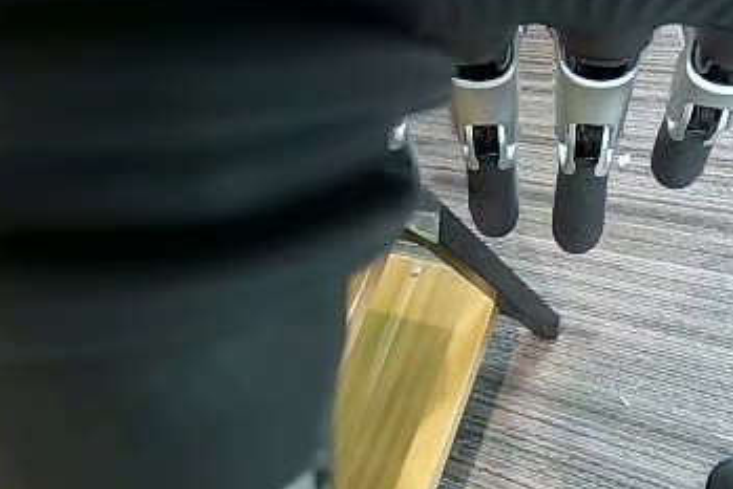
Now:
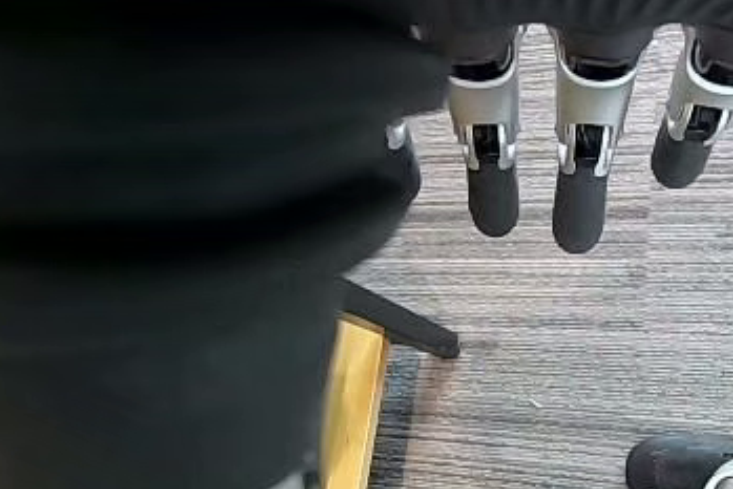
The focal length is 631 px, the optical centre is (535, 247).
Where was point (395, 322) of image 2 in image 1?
[509, 291]
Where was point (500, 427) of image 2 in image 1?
[585, 416]
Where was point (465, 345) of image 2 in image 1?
[565, 329]
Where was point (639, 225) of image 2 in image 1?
out of view
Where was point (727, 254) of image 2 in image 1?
out of view
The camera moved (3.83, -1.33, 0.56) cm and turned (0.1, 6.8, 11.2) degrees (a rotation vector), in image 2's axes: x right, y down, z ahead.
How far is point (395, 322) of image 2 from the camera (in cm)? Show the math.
In image 1: (509, 291)
Lens distortion: small
With the camera's turn undone = (509, 291) rotated by (-0.1, -6.8, -11.2) degrees = (443, 304)
Parallax in x = 443 - 395 = 48 px
Pixels from centre = 443 - 535 = -92 px
Depth = (focal length · move right - pixels from centre · move ahead) / parallax = (631 · 3.83 - (-92) · 0.56) / 48 = (2416.73 - (-51.52)) / 48 = 2468.25 / 48 = 51.4 cm
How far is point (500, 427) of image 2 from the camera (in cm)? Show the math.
In image 1: (585, 416)
Lens distortion: small
With the camera's turn undone = (585, 416) rotated by (-0.1, -6.8, -11.2) degrees = (542, 411)
Parallax in x = 542 - 500 = 42 px
Pixels from centre = 542 - 535 = 7 px
Depth = (focal length · move right - pixels from centre · move ahead) / parallax = (631 · 3.83 - 7 · 0.56) / 42 = (2416.73 - 3.92) / 42 = 2412.81 / 42 = 57.4 cm
